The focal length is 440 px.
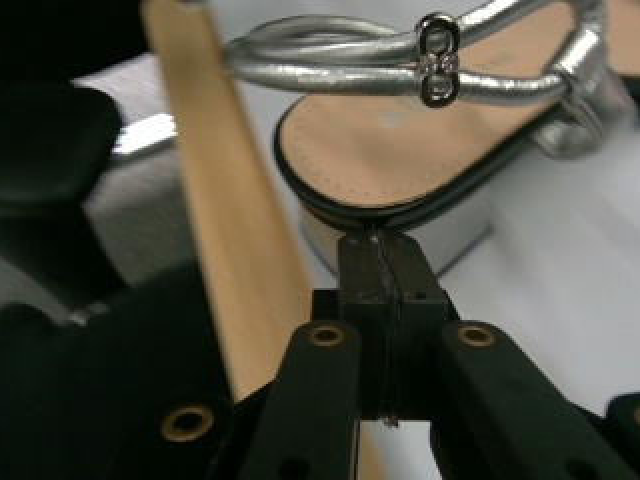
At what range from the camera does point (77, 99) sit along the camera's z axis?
272 millimetres

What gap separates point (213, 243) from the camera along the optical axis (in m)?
0.195

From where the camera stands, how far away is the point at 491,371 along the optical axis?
6.1cm

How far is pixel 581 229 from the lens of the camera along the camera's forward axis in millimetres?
145

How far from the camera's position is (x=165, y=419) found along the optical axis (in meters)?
0.056

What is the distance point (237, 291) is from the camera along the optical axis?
0.592 feet

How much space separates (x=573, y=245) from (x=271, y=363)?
0.374 ft

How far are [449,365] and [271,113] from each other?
0.167 metres

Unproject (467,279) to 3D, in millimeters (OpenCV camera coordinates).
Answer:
(48, 13, 141)

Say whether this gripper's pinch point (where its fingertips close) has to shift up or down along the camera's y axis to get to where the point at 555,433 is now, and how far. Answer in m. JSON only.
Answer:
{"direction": "down", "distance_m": 0.016}

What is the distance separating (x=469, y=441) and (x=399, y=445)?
0.068 meters

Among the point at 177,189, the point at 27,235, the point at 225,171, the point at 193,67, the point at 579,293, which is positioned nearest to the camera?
the point at 579,293

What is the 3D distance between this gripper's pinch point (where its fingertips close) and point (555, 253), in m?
0.073

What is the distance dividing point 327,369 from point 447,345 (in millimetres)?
20

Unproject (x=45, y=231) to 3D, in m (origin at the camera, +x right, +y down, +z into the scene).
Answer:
(-0.183, -0.006, 0.296)

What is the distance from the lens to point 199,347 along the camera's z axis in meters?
0.251

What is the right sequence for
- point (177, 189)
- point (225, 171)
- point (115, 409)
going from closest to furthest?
point (225, 171), point (115, 409), point (177, 189)

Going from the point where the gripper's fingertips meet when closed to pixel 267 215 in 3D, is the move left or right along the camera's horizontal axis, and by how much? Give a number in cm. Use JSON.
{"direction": "left", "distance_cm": 3.7}

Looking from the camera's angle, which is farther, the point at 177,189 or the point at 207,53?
the point at 177,189

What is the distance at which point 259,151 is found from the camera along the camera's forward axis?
205mm

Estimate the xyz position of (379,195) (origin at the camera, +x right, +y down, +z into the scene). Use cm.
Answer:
(1.3, -1.0, 9.7)

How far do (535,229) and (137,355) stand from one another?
0.220m

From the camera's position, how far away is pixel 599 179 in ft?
0.503

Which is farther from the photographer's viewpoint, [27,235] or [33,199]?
[27,235]

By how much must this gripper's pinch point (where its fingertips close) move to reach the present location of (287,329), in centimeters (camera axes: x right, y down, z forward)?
(-2.6, 2.8, 5.5)

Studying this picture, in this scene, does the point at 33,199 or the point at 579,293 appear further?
the point at 33,199

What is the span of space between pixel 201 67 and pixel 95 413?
0.202m
